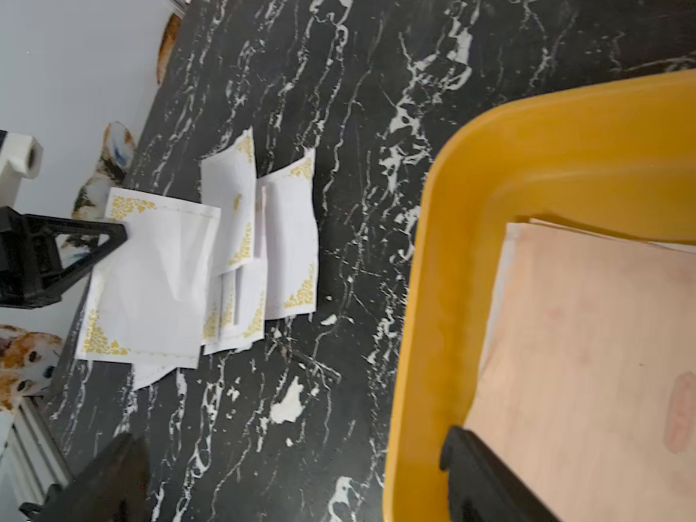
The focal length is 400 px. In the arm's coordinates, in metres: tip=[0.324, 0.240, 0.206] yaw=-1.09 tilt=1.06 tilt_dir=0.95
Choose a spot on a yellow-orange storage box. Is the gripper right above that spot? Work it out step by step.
Yellow-orange storage box: pixel (421, 294)
Spot straight below the gripper: (508, 436)
Gap right in the picture ~ -0.017 m
Gap up in the picture ~ 0.066 m
Picture right, in the arm's axes = (cos(yaw), sin(yaw)) = (cos(-1.09), sin(-1.09)) = (0.462, -0.887)
Picture up, in the arm's axes = (-sin(yaw), cos(yaw)) = (0.887, 0.462)
Move = gap right * picture right + gap up * picture up = -0.017 * (0.462, -0.887) + 0.066 * (0.887, 0.462) = (0.051, 0.046) m
New position = tip + move = (0.324, 0.240) + (0.051, 0.046) = (0.375, 0.286) m
Distance to move = sqrt(0.051**2 + 0.046**2) = 0.069 m
Lined up (within 0.02 m)? 0.069 >= 0.02, so no
